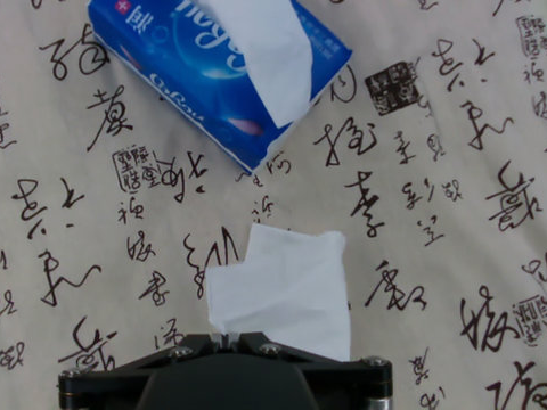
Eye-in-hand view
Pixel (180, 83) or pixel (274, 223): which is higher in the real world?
Pixel (180, 83)
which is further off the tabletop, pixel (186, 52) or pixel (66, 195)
Pixel (186, 52)
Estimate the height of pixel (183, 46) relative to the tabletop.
4.8 centimetres
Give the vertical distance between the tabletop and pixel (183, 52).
4.8 centimetres
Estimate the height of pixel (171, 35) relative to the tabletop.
4.8 centimetres
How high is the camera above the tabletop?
33.2 centimetres
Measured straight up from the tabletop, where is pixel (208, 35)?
5.3 centimetres
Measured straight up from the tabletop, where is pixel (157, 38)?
4.6 centimetres
